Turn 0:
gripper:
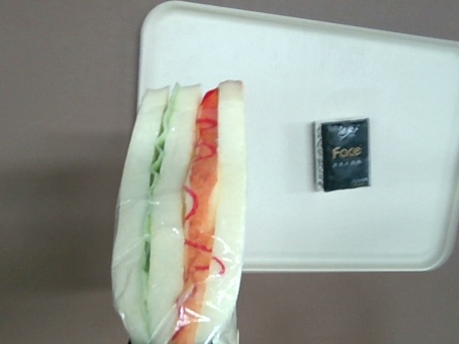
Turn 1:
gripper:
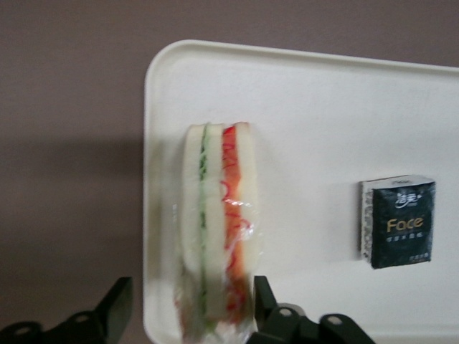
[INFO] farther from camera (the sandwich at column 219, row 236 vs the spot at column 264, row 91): The spot at column 264, row 91.
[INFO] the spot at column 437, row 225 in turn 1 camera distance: 10.3 inches.
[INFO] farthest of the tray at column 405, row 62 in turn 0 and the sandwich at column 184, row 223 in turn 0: The tray.
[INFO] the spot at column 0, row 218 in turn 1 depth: 9.0 inches.
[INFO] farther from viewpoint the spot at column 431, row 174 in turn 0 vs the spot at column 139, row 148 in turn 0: The spot at column 431, row 174 in turn 0.
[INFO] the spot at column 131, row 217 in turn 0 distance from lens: 5.5 inches.
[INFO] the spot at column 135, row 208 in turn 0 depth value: 5.5 inches.
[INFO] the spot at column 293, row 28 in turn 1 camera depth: 8.5 inches.
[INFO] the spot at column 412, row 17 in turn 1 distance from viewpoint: 8.7 inches.
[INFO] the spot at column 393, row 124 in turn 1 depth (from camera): 9.3 inches.
